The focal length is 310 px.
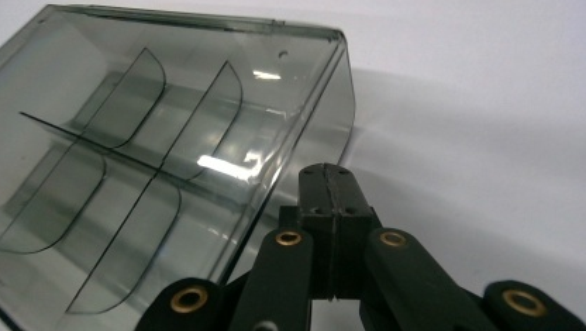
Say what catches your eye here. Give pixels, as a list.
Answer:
- clear grey compartment box (134, 159)

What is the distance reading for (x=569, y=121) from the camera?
0.11 meters

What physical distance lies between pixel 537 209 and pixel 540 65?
6.2cm

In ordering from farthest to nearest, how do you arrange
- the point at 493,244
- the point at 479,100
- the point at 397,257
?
1. the point at 479,100
2. the point at 493,244
3. the point at 397,257

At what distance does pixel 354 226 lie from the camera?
0.07 metres

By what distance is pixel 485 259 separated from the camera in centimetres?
9.9

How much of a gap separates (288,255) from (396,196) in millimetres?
67

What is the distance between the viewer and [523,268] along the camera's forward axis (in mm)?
95

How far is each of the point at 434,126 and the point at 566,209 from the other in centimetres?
5.1

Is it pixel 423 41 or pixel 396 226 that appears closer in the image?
pixel 396 226

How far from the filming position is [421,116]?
0.13 meters

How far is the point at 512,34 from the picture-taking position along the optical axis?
0.436 ft

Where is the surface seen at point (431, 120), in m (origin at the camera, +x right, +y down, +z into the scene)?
(0.057, -0.019, 0.127)

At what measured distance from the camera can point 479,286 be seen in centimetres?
9.2

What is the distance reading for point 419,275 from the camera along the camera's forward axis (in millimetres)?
58

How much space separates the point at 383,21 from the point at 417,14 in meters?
0.02

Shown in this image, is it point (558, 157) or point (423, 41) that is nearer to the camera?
point (558, 157)

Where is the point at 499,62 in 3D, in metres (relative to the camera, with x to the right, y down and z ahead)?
(0.087, -0.043, 0.129)
